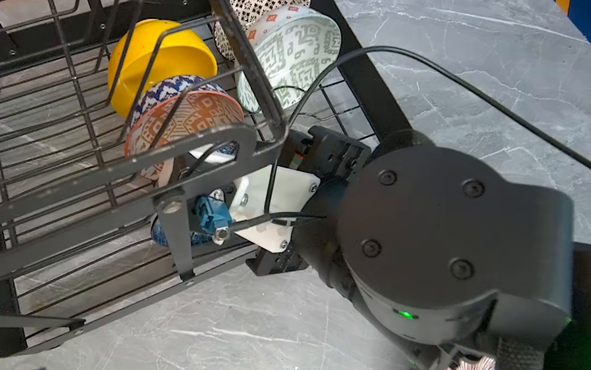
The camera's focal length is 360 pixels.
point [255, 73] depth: 15.3 centimetres
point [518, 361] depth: 15.8 centimetres
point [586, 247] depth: 18.2 centimetres
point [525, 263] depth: 12.6 centimetres
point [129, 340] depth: 31.8 centimetres
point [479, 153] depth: 48.7 centimetres
